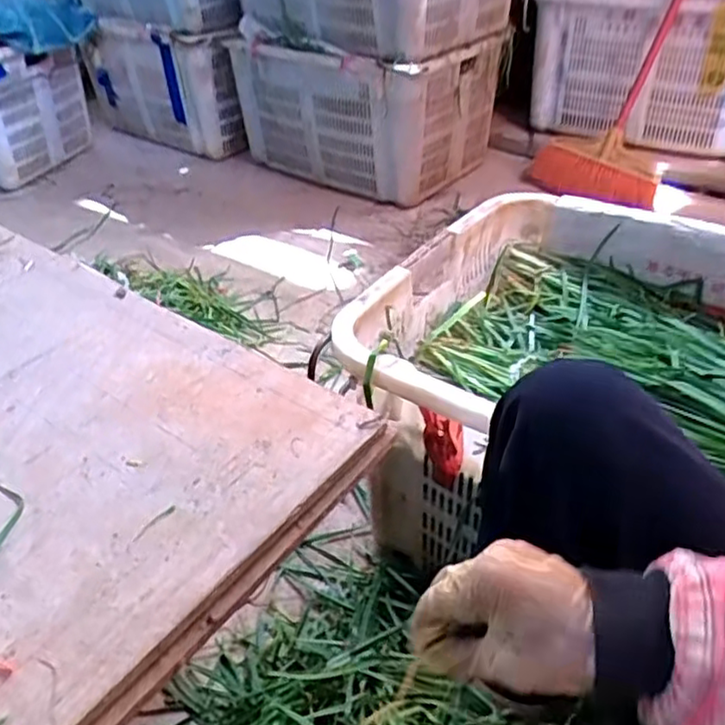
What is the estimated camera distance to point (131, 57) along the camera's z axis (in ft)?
6.03

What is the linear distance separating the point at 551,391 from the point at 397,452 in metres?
0.30

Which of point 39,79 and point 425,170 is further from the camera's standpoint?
point 39,79

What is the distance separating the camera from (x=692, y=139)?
1717 millimetres

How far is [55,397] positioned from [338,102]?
114.2cm

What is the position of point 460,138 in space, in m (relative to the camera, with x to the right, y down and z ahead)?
(0.241, -0.552, 1.668)

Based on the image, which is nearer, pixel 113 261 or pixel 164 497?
pixel 164 497

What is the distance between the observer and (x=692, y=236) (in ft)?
2.77

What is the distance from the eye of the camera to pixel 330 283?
139.3 cm

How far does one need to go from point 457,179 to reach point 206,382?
123.7cm

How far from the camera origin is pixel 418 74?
1405mm

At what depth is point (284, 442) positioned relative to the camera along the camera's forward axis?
0.54 metres

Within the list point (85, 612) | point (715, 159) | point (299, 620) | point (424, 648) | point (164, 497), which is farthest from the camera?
point (715, 159)

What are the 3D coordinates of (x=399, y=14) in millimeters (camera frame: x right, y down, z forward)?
(73, -691, 1342)

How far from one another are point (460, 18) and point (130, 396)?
1.18m

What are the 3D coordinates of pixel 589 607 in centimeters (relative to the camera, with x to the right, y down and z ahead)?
(11.1, 12.0, 33.2)

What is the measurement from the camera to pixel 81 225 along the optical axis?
1.63 meters

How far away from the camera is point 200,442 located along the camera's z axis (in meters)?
0.54

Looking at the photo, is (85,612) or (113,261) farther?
(113,261)

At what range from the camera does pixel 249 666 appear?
78.2 cm

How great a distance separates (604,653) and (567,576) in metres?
0.04

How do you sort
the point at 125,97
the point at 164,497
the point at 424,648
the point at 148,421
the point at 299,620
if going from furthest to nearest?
the point at 125,97 > the point at 299,620 > the point at 148,421 > the point at 164,497 > the point at 424,648

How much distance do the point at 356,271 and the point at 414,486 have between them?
76.9 centimetres
